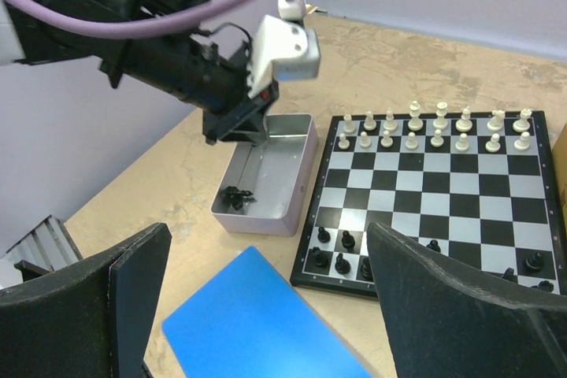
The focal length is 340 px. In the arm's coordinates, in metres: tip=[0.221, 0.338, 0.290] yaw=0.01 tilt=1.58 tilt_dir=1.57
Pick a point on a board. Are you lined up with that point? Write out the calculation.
Board: at (472, 200)
Spot straight below the gripper: (351, 365)
Error right in the picture ~ 0.168 m
Error up in the picture ~ 0.164 m
Picture right, in the arm's axes = (cos(yaw), sin(yaw)) = (cos(0.01), sin(0.01)) = (1.000, 0.010)
Picture up, in the arm's axes = (-sin(yaw), cos(yaw)) = (-0.010, 1.000)
Move = error right * picture right + error up * picture up = 0.168 * (1.000, 0.010) + 0.164 * (-0.010, 1.000) = (0.166, 0.166) m
Target = tip + move = (0.221, 0.338) + (0.166, 0.166) = (0.387, 0.504) m
Distance to move = sqrt(0.166**2 + 0.166**2) = 0.235 m
Lined up (within 0.02 m)? 0.235 >= 0.02, so no
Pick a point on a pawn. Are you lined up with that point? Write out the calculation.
Pawn: at (523, 142)
Spot straight below the gripper: (351, 365)
Error right in the picture ~ 0.246 m
Error up in the picture ~ 0.228 m
Picture right, in the arm's axes = (cos(yaw), sin(yaw)) = (cos(0.01), sin(0.01)) = (1.000, 0.010)
Picture up, in the arm's axes = (-sin(yaw), cos(yaw)) = (-0.010, 1.000)
Move = error right * picture right + error up * picture up = 0.246 * (1.000, 0.010) + 0.228 * (-0.010, 1.000) = (0.244, 0.230) m
Target = tip + move = (0.221, 0.338) + (0.244, 0.230) = (0.465, 0.568) m
Distance to move = sqrt(0.244**2 + 0.230**2) = 0.335 m
Lined up (within 0.02 m)? 0.335 >= 0.02, so no
